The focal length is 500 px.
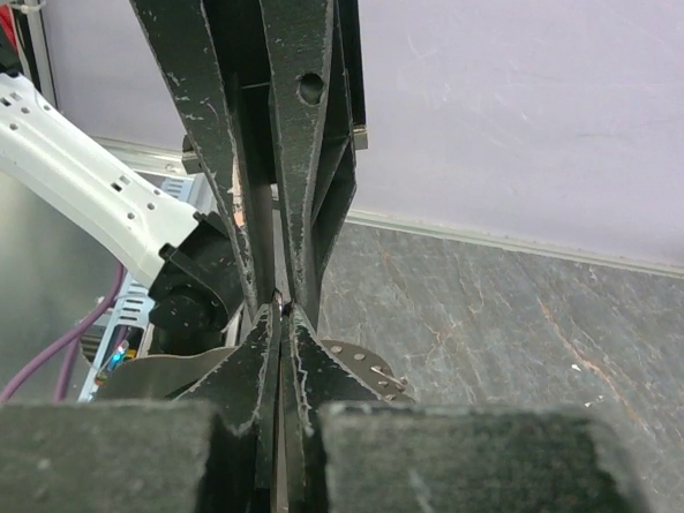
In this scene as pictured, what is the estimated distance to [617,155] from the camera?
0.709 metres

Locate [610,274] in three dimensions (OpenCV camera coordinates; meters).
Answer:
(0.369, 0.026, 0.732)

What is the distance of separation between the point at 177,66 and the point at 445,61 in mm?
526

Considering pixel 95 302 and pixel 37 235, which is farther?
pixel 37 235

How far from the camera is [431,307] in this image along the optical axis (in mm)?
601

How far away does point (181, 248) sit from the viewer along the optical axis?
368mm

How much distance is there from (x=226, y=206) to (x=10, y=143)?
11.32 inches

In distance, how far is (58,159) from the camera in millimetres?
351

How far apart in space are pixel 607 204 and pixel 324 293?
0.464 metres

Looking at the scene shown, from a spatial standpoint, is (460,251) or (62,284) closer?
(62,284)

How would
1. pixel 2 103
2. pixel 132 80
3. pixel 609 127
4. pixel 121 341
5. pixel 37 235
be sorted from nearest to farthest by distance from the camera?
pixel 2 103 < pixel 121 341 < pixel 37 235 < pixel 132 80 < pixel 609 127

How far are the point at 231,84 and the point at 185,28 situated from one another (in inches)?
0.83

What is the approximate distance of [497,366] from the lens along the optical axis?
0.565m

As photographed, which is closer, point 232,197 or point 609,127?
point 232,197

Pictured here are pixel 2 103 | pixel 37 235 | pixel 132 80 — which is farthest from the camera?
pixel 132 80

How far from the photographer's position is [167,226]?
0.378m

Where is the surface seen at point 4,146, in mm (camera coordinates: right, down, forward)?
(-251, -82, 343)

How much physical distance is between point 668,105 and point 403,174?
0.328 m

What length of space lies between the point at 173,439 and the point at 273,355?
0.229ft

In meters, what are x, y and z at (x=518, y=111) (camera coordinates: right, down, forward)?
(0.221, -0.184, 0.659)

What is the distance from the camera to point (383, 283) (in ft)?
1.998

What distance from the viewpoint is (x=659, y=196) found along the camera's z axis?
2.498ft

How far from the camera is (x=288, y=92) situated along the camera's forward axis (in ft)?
0.487
